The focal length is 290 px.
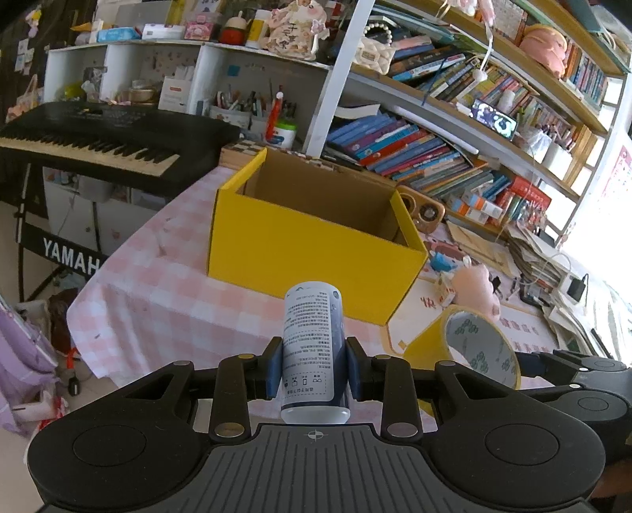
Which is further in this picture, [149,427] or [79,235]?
[79,235]

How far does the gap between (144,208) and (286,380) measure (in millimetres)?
1089

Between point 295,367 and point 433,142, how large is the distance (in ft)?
2.877

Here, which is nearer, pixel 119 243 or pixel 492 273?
pixel 492 273

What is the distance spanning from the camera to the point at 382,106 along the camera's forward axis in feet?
2.501

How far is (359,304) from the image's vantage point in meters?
0.359

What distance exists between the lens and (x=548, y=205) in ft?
2.823

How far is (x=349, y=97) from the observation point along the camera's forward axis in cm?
88.3

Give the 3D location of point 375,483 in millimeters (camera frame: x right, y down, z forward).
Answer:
(11, 40, 44)

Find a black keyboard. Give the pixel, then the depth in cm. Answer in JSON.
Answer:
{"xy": [98, 138], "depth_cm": 55.7}

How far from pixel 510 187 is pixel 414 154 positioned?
0.386 metres

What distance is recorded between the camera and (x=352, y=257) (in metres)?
0.318

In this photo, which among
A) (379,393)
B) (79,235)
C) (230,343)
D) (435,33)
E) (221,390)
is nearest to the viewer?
(221,390)

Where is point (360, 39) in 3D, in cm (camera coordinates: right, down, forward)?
(11.1, -59.1, 56.8)

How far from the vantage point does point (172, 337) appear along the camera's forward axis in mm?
321

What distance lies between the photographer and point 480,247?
758 millimetres

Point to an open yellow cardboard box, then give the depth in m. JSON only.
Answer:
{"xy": [311, 245], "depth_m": 0.314}

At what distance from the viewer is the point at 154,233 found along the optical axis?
0.378 m

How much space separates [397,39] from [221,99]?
57.4cm
